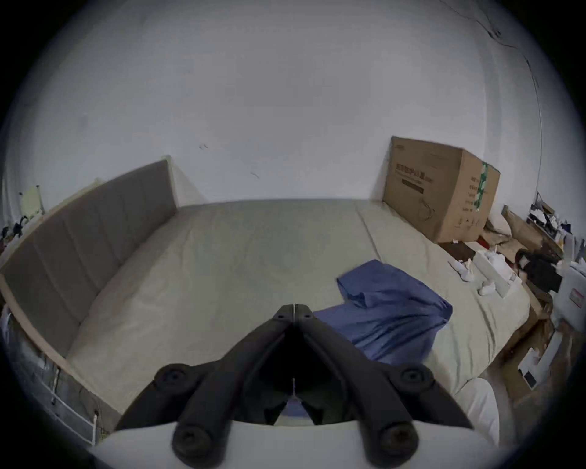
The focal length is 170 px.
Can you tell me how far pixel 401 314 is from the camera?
35.7 centimetres

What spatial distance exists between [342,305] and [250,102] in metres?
1.102

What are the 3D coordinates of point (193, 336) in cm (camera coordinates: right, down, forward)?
(-23.7, 24.3, 32.5)

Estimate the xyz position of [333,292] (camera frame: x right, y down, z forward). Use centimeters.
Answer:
(11.4, 16.0, 46.4)

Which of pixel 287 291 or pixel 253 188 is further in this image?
pixel 253 188

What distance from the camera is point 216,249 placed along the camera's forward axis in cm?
63.5

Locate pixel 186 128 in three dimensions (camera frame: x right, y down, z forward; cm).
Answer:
(-67.4, -67.5, 82.1)

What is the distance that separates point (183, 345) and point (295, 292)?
32.4 centimetres

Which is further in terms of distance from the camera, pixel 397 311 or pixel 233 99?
pixel 233 99

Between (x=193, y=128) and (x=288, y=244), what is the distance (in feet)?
3.090

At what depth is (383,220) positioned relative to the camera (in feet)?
2.911

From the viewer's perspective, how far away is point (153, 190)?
754 millimetres

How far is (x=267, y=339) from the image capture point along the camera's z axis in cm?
7.2

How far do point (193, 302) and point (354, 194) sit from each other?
1.140 metres

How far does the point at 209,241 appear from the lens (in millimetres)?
677

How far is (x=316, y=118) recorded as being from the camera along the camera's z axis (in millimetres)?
887

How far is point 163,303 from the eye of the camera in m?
0.393

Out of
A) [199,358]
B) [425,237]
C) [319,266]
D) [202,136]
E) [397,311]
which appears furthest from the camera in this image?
[202,136]

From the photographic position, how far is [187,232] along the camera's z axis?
746 mm

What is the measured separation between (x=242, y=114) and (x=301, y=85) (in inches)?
15.36

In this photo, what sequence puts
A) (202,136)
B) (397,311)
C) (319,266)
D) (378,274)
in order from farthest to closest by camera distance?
(202,136) → (319,266) → (378,274) → (397,311)

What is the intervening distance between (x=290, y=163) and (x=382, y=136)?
667 millimetres
